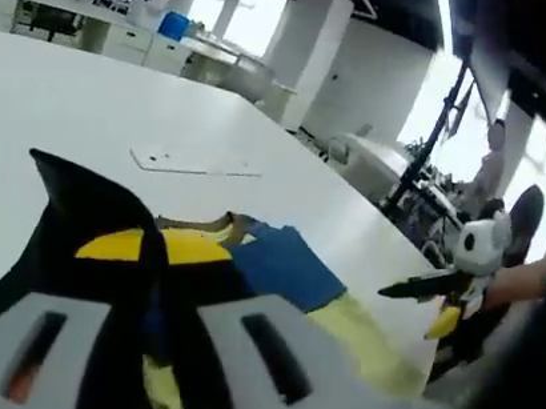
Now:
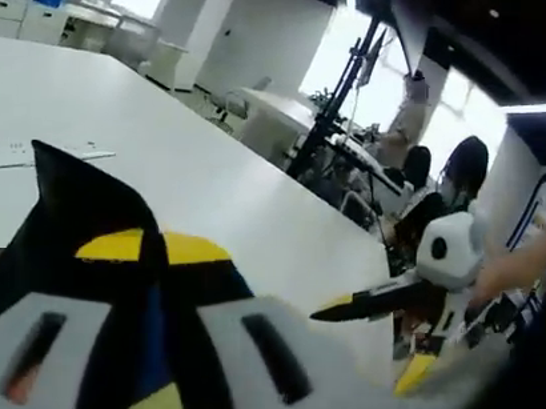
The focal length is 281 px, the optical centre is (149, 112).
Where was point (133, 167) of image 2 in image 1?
[275, 186]
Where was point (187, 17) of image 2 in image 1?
[297, 59]
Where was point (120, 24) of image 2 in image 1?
[238, 62]
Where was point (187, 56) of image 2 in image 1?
[295, 98]
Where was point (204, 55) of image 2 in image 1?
[311, 97]
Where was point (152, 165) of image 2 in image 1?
[286, 187]
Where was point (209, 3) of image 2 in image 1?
[318, 45]
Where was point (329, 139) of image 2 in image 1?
[416, 183]
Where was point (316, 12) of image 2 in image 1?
[417, 57]
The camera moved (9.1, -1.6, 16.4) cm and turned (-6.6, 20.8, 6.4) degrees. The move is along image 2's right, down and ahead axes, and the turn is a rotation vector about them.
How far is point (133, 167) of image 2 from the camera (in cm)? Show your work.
In image 1: (275, 186)
Lens distortion: too large to triangulate
Depth ≈ 42.9 cm
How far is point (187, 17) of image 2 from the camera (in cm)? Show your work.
In image 1: (297, 59)
Lens distortion: too large to triangulate
Depth ≈ 411.7 cm
